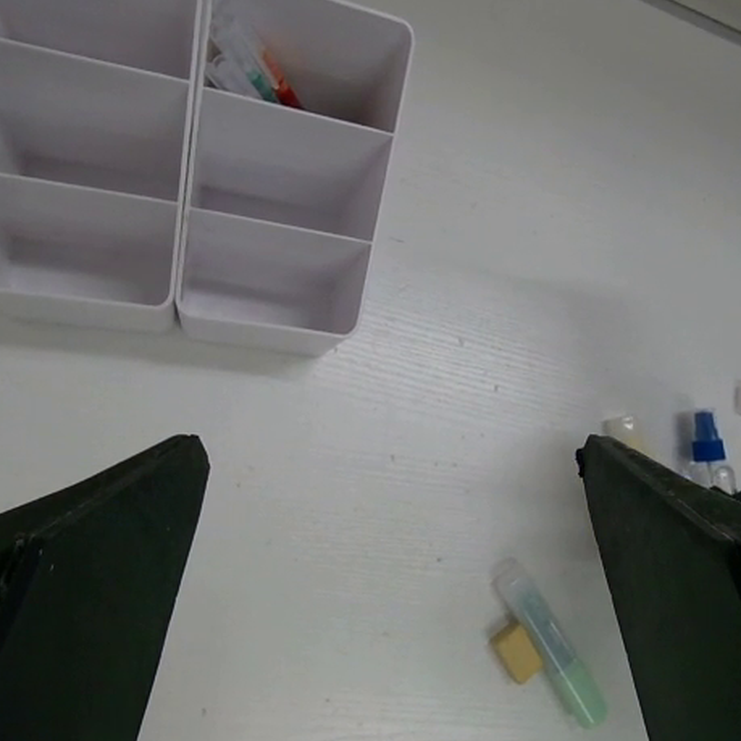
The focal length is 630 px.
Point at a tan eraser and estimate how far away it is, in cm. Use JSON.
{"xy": [512, 649], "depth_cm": 41.1}
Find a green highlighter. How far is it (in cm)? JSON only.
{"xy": [551, 643], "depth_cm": 42.1}
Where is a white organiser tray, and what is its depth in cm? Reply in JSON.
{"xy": [268, 307], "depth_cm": 39.3}
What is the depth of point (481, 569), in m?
0.423
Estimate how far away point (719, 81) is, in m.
0.554
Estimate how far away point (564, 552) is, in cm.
44.4
